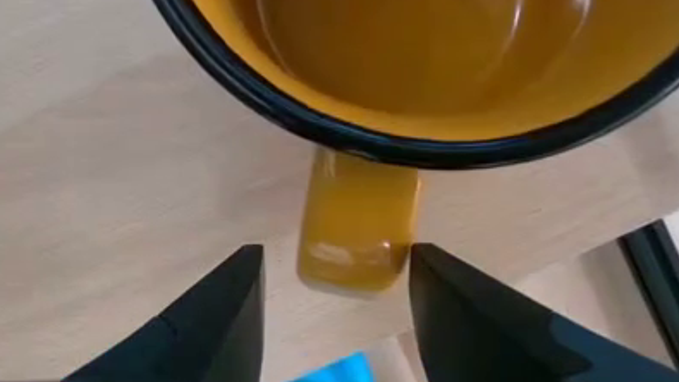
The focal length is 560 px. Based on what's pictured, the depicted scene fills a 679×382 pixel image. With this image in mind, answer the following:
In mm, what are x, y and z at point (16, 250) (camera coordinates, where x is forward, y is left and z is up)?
(185, 113, -21)

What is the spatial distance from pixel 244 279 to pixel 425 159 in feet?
0.116

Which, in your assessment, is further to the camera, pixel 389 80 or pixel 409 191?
pixel 389 80

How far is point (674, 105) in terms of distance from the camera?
19.3 cm

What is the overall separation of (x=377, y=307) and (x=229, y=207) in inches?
2.40

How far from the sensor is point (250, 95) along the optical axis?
9.0 centimetres

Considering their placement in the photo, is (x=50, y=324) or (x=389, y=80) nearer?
(x=389, y=80)

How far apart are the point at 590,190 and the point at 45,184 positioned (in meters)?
0.185

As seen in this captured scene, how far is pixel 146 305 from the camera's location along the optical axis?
7.46 inches

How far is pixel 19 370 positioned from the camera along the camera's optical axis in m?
0.188

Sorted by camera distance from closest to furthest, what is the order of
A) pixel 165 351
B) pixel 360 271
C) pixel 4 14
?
1. pixel 165 351
2. pixel 360 271
3. pixel 4 14

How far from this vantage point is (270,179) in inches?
7.50

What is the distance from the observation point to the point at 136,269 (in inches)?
7.43

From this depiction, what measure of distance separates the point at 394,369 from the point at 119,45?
0.799ft

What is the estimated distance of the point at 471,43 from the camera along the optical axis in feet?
0.511

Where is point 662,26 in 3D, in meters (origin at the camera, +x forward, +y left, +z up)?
(0.109, -0.060, 0.031)

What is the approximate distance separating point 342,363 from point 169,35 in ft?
0.710

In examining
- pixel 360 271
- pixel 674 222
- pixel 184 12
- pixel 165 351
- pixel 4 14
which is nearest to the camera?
pixel 165 351

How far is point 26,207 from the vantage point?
0.606ft

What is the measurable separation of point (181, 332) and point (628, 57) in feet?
0.317

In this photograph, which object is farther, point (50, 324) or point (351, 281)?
point (50, 324)

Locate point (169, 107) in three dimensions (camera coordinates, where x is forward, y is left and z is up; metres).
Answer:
(0.186, 0.059, 0.029)

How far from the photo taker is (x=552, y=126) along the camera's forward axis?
99mm
